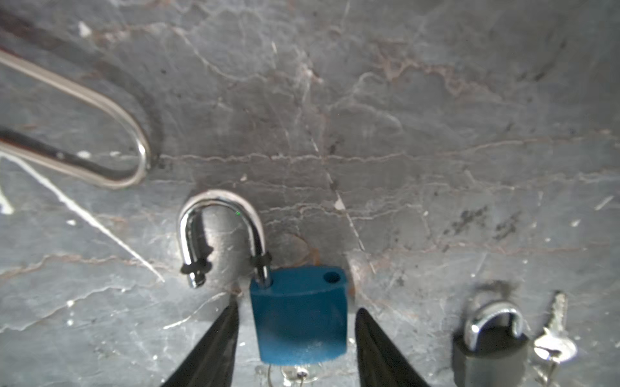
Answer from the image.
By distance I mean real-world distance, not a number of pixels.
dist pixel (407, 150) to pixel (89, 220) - 11.8 cm
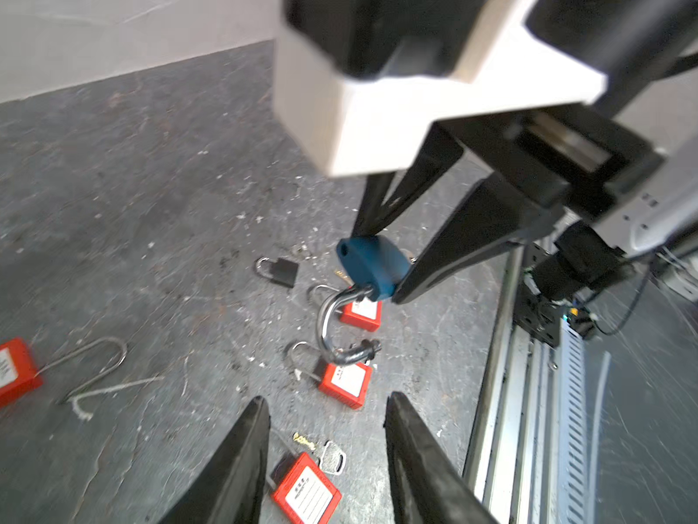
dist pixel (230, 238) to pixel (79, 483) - 24.4 cm
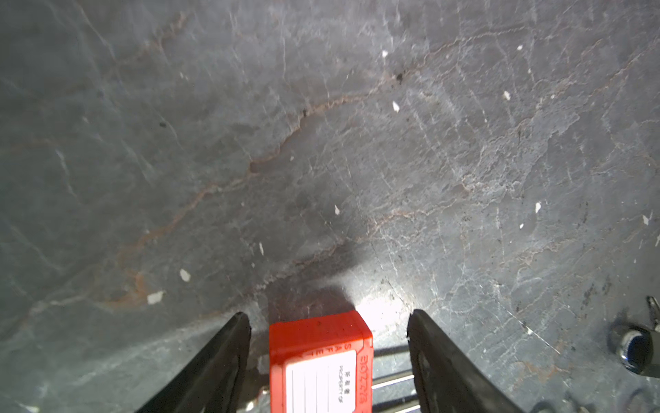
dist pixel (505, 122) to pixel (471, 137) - 2.6 cm
